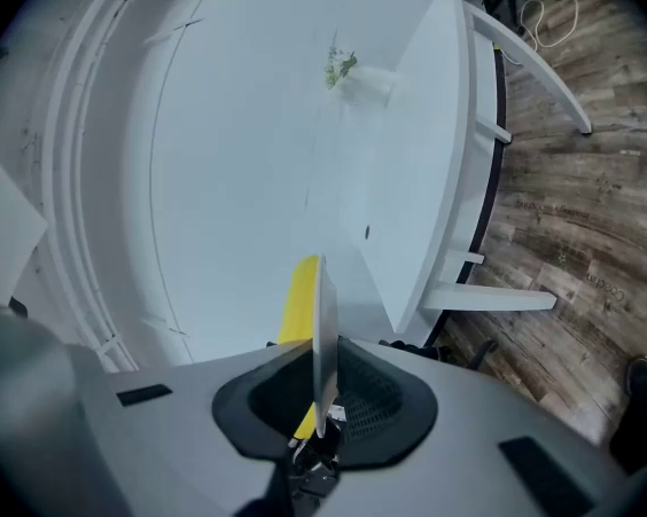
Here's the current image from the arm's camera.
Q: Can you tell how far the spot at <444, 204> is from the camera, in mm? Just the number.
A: 248
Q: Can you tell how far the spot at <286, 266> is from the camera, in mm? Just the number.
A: 1016
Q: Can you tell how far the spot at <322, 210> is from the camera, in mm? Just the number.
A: 888
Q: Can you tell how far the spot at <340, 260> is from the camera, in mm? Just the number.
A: 986
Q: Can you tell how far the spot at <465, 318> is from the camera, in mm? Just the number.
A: 954
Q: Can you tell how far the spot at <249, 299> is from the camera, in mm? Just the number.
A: 1123
